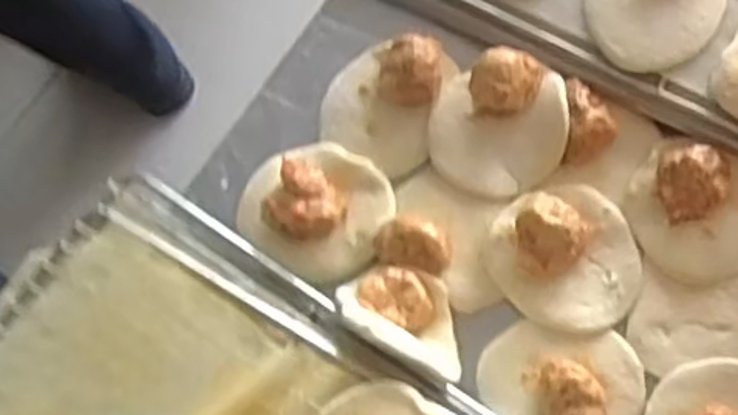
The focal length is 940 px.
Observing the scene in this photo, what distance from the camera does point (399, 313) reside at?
53.8cm

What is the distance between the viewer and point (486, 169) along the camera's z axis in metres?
0.589

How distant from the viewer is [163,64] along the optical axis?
58.99 inches

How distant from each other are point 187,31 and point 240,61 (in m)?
0.110

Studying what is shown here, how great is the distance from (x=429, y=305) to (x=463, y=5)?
205mm

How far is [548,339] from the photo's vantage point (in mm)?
543

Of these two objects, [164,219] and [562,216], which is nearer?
[562,216]

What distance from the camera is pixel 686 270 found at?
0.539m

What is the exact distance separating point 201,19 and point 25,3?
661mm

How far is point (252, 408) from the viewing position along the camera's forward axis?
52.7 cm

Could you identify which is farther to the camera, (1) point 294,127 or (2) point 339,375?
(1) point 294,127

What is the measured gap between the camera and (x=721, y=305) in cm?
52.8

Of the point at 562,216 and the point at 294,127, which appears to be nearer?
the point at 562,216

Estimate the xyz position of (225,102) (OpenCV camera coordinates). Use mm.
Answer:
(-267, -201, 1939)

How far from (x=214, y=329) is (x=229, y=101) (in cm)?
142.4

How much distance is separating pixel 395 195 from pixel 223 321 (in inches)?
5.13

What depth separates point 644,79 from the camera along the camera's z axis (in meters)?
0.568

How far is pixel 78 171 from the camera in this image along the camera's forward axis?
5.461 feet

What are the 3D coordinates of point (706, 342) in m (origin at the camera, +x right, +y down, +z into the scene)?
(0.197, 0.079, 0.523)

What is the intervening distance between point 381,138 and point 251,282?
122 millimetres

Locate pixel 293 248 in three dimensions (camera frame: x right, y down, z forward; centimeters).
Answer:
(-4.3, 2.5, 58.9)
